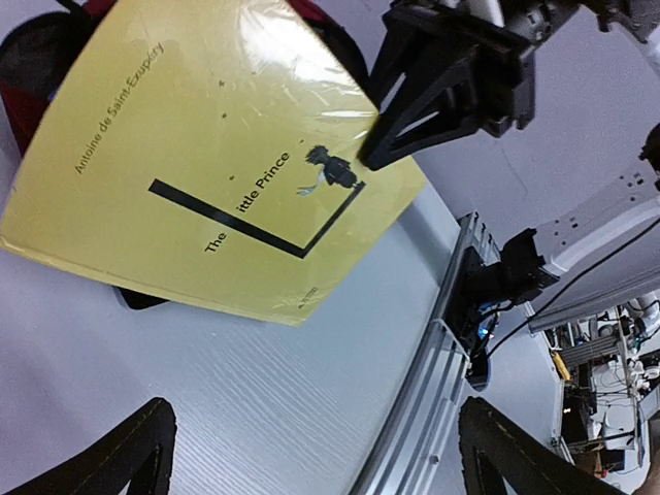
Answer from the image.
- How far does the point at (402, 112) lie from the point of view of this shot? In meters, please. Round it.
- I'd estimate 0.17 m.
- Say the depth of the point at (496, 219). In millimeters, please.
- The camera is 631 mm from the point at (496, 219).
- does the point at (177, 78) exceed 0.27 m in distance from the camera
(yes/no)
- no
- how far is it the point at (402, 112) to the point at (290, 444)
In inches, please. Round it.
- Close to 10 in.
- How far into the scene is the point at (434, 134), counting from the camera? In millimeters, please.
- Maybe 191 mm.
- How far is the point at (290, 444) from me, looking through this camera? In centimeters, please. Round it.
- It's about 26 cm away.
